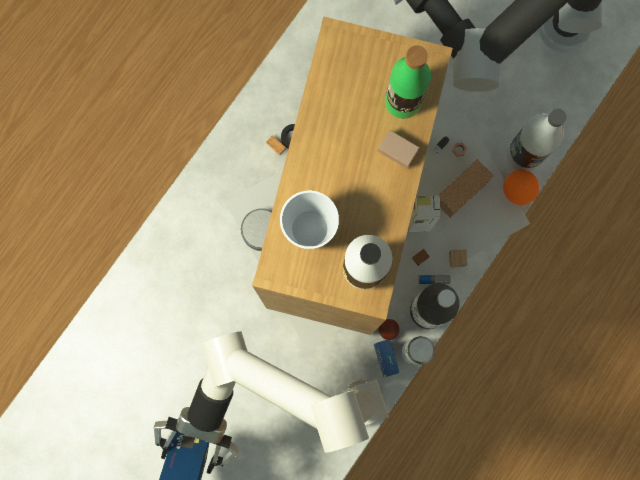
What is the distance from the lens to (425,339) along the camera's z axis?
1.96 m

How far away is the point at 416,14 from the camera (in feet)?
7.18

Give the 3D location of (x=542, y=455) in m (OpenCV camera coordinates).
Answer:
(0.581, 0.563, 2.679)

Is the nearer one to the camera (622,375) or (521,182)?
(521,182)

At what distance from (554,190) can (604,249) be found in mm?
207

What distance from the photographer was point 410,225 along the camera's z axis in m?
2.08

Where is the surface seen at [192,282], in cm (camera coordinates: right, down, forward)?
(-26.2, 8.7, 210.6)

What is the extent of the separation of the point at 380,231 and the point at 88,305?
0.74 metres

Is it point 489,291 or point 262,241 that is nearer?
point 262,241

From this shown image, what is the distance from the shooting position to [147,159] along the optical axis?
9.148 ft

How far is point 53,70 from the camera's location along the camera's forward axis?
111.15 inches

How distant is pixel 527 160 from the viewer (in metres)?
2.05

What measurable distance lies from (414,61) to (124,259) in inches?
35.59

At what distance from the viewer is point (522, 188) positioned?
81.44 inches

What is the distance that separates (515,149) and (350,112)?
0.52m

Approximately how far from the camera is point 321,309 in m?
1.75
